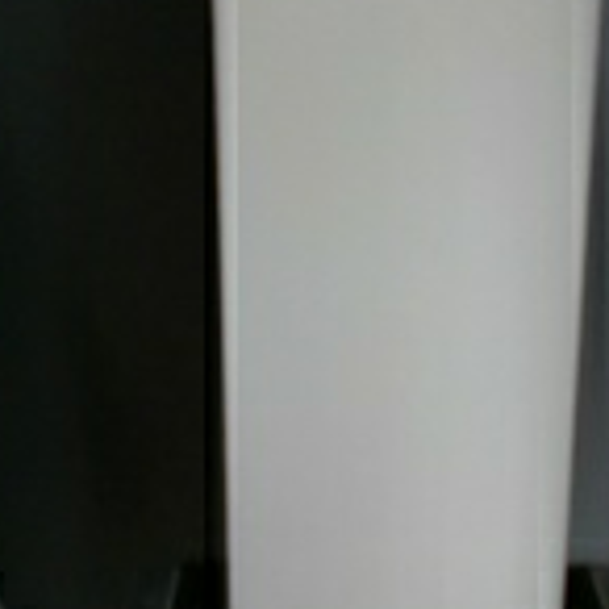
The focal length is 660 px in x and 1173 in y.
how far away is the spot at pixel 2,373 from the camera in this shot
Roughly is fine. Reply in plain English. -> 11 centimetres or so.
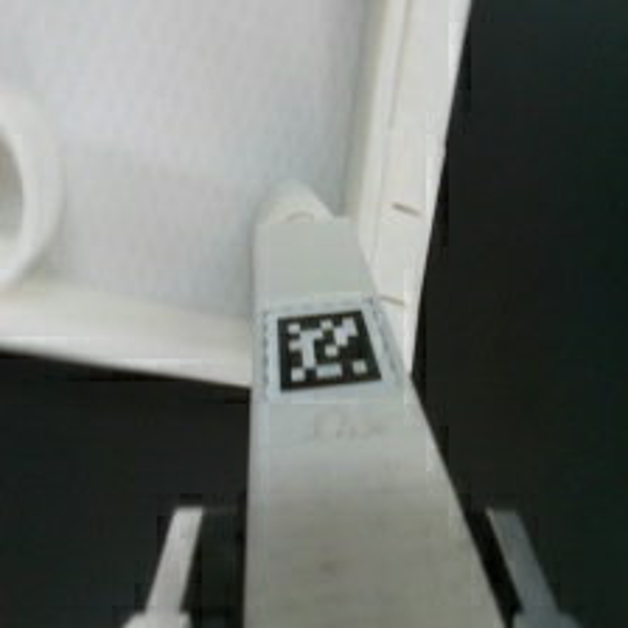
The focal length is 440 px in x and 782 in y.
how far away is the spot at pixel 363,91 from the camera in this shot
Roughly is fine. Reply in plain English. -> 17 centimetres or so.
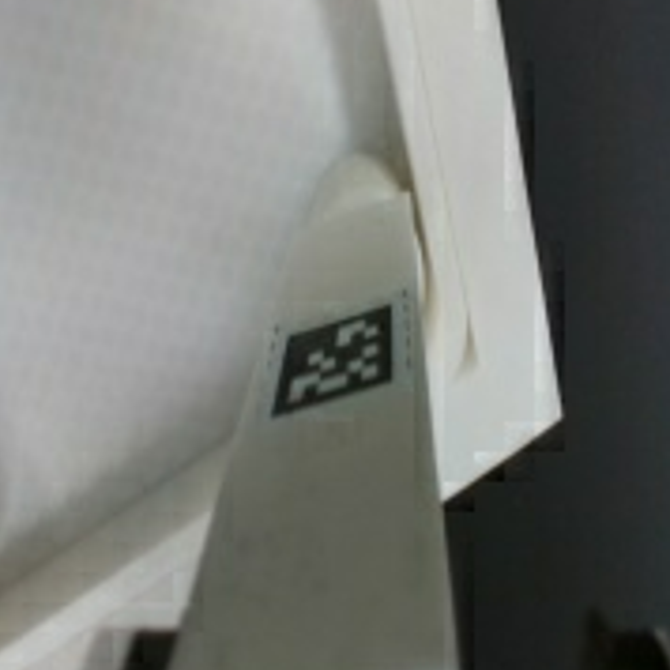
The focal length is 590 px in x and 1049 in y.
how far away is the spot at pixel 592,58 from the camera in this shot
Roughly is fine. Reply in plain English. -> 18 centimetres or so.
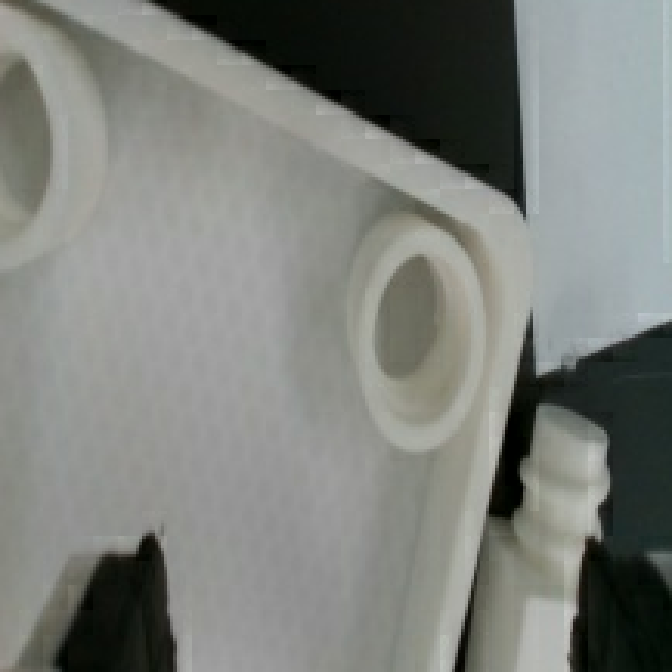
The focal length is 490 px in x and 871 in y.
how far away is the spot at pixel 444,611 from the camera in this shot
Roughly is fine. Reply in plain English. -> 14 centimetres or so.
